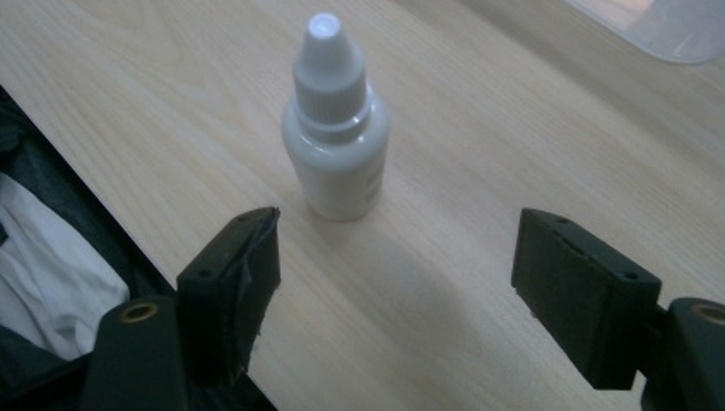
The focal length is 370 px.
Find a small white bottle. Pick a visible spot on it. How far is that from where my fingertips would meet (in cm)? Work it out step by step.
Where the fingertips would meet: at (390, 233), depth: about 11.2 cm
Small white bottle: at (335, 124), depth: about 8.8 cm
Forward = object depth - fingertip depth = 8.8 - 11.2 = -2.4 cm
Right of the fingertips: about -1.5 cm
Down from the fingertips: about -2.8 cm
Straight-line distance = sqrt(forward^2 + right^2 + down^2) = sqrt((-2.4)^2 + (-1.5)^2 + (-2.8)^2) = 4.0 cm
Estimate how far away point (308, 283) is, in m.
0.136
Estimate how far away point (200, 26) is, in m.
0.171
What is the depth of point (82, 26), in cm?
17.3
